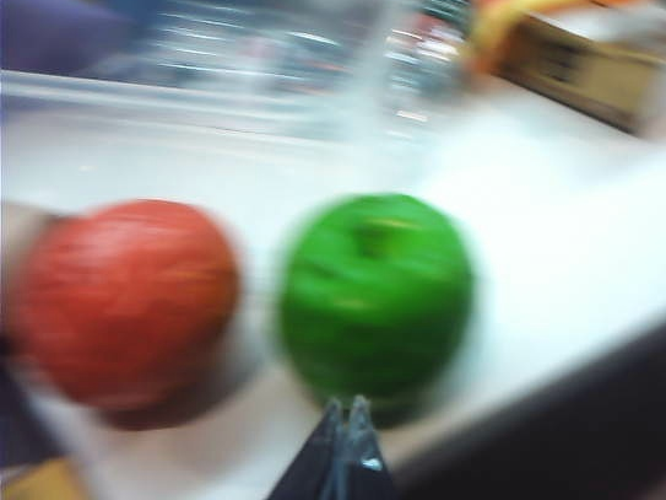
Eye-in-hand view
fingertips → the red ball	115 mm
